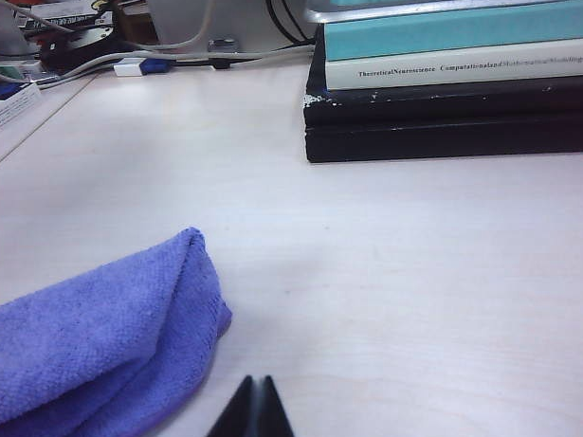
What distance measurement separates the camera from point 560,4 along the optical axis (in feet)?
1.019

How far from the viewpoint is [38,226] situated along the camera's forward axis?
0.347m

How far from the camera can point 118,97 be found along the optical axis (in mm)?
537

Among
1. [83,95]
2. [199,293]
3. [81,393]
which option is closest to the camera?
[81,393]

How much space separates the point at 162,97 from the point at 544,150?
0.408 meters

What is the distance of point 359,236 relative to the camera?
0.289 metres

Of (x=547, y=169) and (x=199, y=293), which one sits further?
(x=547, y=169)

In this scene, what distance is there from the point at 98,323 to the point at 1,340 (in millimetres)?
43

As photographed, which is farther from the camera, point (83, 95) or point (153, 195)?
point (83, 95)

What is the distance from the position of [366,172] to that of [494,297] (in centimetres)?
14.3

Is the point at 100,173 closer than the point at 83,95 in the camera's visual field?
Yes

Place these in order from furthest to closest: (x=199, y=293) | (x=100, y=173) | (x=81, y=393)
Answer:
(x=100, y=173)
(x=199, y=293)
(x=81, y=393)

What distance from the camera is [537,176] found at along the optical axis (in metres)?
0.312

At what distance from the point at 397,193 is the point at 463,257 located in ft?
0.245

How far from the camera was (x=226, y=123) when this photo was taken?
44.5cm

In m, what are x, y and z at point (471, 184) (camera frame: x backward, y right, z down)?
(-0.315, 0.132, -0.025)

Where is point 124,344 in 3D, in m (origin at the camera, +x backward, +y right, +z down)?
(-0.185, -0.070, 0.053)

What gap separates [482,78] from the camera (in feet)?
1.093

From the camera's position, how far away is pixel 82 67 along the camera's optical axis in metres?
0.600

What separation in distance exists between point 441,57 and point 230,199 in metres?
0.196

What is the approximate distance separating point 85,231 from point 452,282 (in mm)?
265

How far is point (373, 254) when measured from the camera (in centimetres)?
27.4

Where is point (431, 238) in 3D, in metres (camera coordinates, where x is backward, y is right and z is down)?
(-0.278, 0.091, 0.013)
